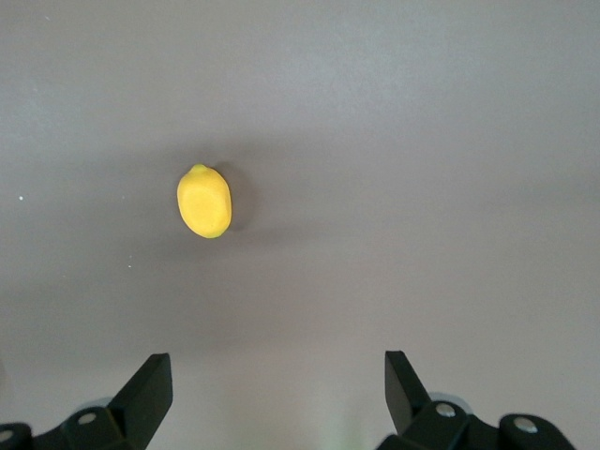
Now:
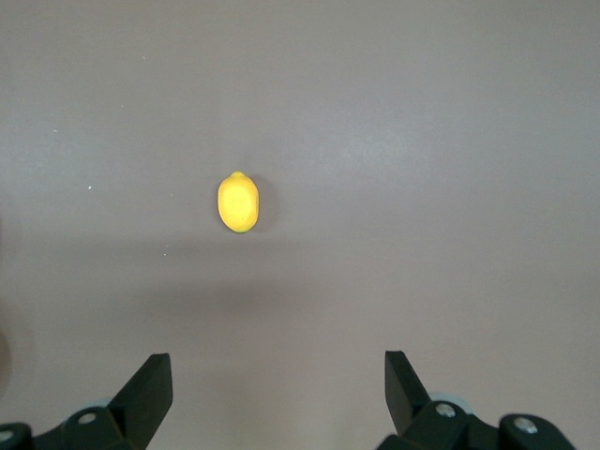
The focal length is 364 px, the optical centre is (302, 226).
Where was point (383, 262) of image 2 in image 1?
[387, 251]
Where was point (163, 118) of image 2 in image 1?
[93, 101]
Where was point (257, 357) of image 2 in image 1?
[252, 362]
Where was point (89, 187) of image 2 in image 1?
[20, 198]
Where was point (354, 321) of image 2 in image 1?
[357, 316]
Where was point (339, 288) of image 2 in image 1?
[337, 283]
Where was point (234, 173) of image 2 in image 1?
[194, 169]
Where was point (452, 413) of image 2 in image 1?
on the gripper
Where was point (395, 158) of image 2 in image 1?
[395, 126]
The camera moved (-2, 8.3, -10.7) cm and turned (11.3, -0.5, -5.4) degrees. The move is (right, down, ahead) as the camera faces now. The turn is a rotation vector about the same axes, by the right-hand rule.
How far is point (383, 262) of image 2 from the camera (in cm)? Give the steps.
Same point in image 1: (387, 251)
Lens distortion: small
Without the rotation = (387, 251) rotated by (-11.3, 0.5, 5.4) degrees = (387, 334)
Disparity in y = 334 − 262 = 72 px
Pixels from centre = 334 − 226 = 108 px
Depth = (focal length × move down − pixels from centre × move ahead) ÷ disparity = (364 × 8.3 − 108 × (-10.7)) ÷ 72 = (3021.2 − (-1155.6)) ÷ 72 = 4176.8 ÷ 72 = 58.0 cm
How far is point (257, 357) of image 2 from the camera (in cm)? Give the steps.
Same point in image 1: (252, 362)
Lens distortion: small
Without the rotation = (252, 362) rotated by (-11.3, 0.5, 5.4) degrees = (233, 445)
Disparity in y = 445 − 357 = 88 px
Pixels from centre = 445 − 226 = 219 px
Depth = (focal length × move down − pixels from centre × move ahead) ÷ disparity = (364 × 8.3 − 219 × (-10.7)) ÷ 88 = (3021.2 − (-2343.3)) ÷ 88 = 5364.5 ÷ 88 = 61.0 cm
